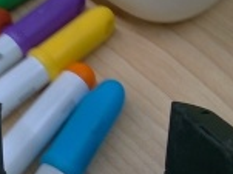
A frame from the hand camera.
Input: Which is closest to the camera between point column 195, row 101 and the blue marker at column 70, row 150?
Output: That's the blue marker at column 70, row 150.
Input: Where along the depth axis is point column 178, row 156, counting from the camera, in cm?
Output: The camera is 9.4 centimetres from point column 178, row 156.
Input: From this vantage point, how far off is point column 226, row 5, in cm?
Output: It's 19.9 centimetres away.
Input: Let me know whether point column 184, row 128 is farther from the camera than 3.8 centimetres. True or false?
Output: True
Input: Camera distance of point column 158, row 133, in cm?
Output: 15.0 centimetres or so.
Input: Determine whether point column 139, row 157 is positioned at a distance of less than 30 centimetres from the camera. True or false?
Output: True
